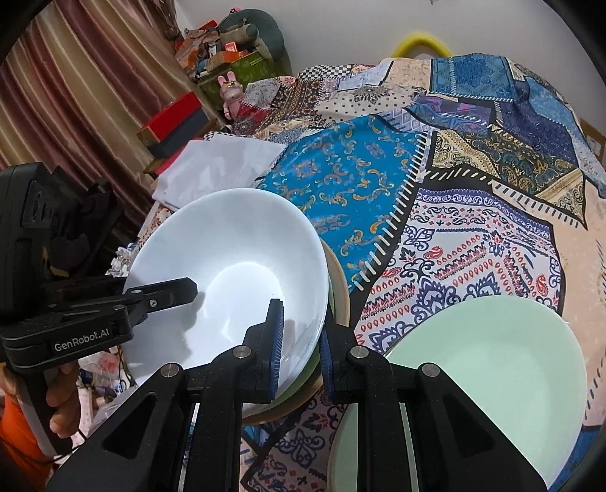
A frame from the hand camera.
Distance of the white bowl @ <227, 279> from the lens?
approximately 17.5 cm
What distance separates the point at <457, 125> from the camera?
approximately 25.0 cm
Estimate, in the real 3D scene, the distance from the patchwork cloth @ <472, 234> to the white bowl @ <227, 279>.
approximately 20.4 cm
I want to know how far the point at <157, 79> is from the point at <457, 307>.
approximately 183.0 cm
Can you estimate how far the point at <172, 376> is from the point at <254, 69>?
approximately 161.6 cm
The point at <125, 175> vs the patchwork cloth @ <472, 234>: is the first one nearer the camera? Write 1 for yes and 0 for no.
0
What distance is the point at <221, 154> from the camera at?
approximately 61.9 cm
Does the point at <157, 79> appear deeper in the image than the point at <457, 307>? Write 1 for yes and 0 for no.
1
